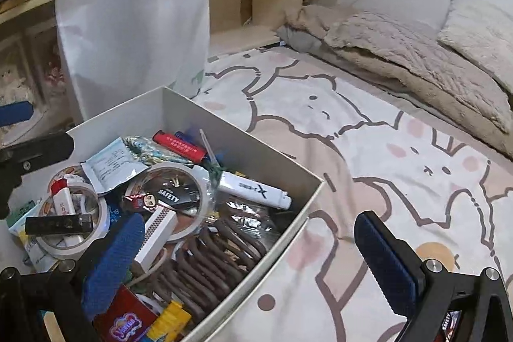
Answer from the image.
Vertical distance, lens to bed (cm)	28.8
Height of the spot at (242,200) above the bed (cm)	8.3
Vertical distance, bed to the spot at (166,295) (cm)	9.0
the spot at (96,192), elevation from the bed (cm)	9.9
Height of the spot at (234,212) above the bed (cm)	8.5
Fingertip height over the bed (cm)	17.6
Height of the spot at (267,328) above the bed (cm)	0.0
